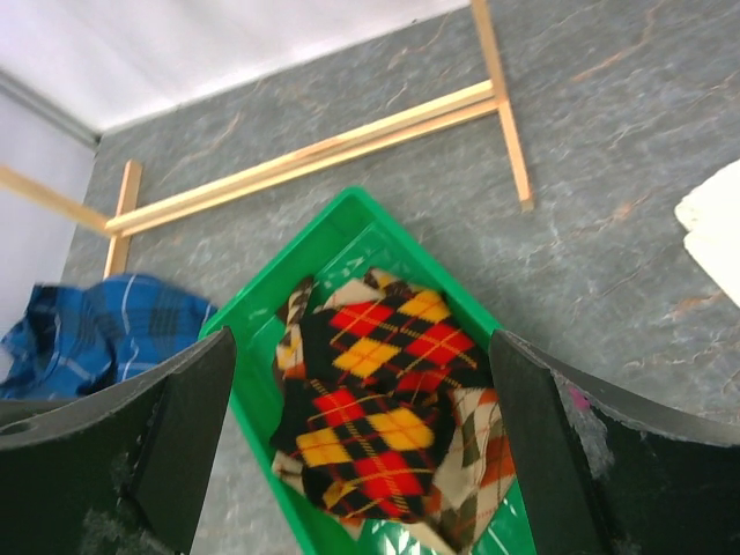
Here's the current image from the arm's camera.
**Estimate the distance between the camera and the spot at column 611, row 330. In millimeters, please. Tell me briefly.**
About 387 mm.

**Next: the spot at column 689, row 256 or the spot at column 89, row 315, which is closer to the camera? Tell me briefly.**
The spot at column 689, row 256.

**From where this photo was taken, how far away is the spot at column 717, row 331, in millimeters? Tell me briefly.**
355 mm.

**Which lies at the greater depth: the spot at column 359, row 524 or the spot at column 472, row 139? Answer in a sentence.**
The spot at column 472, row 139 is the farther one.

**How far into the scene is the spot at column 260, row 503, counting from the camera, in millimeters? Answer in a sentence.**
The camera is 465 mm from the spot at column 260, row 503.

